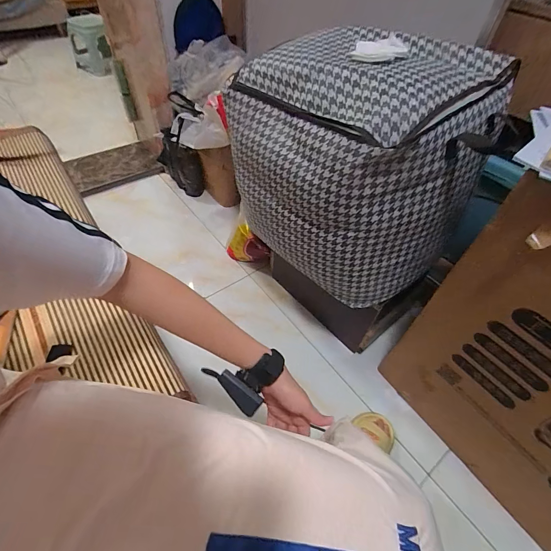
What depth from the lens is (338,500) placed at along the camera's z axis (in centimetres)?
31.5

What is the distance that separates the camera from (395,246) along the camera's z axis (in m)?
0.666

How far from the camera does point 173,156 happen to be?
1385mm

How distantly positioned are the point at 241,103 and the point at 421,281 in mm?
784

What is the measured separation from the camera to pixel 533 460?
64.6 centimetres

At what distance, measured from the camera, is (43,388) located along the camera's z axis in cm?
32.8

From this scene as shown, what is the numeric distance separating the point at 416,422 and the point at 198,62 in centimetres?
150.2

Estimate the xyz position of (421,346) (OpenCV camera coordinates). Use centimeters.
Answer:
(35.8, 17.3, 77.4)

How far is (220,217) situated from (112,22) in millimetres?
893

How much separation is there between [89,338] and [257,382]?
0.273 metres

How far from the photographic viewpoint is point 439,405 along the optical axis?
815mm

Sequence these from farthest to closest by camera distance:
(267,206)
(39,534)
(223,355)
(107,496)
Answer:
(267,206)
(223,355)
(107,496)
(39,534)

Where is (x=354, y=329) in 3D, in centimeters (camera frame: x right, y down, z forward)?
(25.6, 17.6, 102.9)

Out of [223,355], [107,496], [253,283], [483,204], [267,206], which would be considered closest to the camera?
[107,496]

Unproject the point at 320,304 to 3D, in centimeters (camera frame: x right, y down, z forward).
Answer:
(15.6, 9.9, 108.8)

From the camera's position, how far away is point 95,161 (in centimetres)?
160.1

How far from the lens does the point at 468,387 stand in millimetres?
717

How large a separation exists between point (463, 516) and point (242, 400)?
2.449 feet

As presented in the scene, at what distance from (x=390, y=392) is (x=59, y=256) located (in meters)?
0.930

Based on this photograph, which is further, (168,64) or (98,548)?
(168,64)

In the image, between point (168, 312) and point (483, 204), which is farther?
point (483, 204)

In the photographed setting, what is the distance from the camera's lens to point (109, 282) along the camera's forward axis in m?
0.324

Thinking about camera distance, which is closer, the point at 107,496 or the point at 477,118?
the point at 107,496
